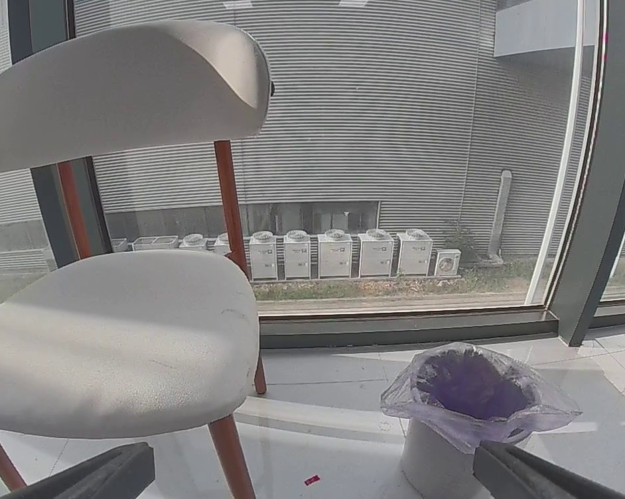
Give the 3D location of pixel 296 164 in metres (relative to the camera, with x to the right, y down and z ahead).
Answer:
(-0.038, -0.210, 0.846)

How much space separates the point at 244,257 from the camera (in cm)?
64.3

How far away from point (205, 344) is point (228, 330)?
0.03 meters

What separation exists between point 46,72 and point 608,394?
1.43 meters

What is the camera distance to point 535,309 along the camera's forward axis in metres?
1.04

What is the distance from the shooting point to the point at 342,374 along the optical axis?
86.7 centimetres

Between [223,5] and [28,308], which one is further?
[223,5]

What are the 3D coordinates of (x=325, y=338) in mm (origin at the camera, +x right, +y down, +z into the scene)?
(38, 251, 955)

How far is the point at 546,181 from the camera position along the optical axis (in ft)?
2.93

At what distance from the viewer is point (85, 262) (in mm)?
493

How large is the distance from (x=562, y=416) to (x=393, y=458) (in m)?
0.36

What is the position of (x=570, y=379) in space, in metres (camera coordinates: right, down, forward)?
(0.741, 0.355, 0.806)

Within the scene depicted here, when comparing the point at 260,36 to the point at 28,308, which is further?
the point at 260,36

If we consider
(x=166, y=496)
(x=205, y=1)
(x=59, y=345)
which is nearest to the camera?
(x=59, y=345)

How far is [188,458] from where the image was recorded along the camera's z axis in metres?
0.62

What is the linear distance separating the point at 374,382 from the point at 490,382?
0.33 meters

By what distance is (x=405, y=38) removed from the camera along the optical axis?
29.26 inches

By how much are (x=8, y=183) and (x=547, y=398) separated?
1333 millimetres

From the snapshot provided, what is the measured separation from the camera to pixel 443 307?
103.2 centimetres

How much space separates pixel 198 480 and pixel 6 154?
2.246ft

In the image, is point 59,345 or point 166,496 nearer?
point 59,345

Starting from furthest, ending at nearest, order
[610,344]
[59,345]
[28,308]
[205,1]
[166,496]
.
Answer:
[610,344]
[205,1]
[166,496]
[28,308]
[59,345]

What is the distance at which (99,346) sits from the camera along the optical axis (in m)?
0.30
